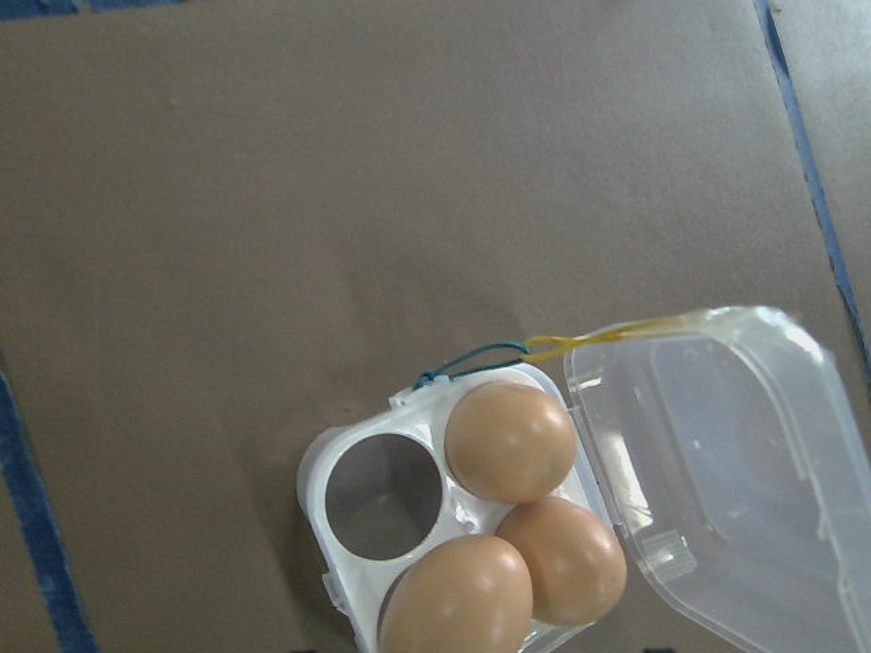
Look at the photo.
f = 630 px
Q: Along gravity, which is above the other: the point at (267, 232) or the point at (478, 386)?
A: point at (478, 386)
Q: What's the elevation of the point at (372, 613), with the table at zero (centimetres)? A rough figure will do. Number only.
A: 3
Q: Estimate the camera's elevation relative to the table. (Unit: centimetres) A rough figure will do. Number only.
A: 24
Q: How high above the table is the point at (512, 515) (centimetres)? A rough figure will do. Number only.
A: 3
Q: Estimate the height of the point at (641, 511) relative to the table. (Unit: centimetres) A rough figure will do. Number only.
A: 4
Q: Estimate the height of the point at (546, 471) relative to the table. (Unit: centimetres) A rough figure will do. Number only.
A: 6
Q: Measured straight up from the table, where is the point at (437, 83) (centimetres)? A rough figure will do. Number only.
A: 0
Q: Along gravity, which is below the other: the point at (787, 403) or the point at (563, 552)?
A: point at (563, 552)
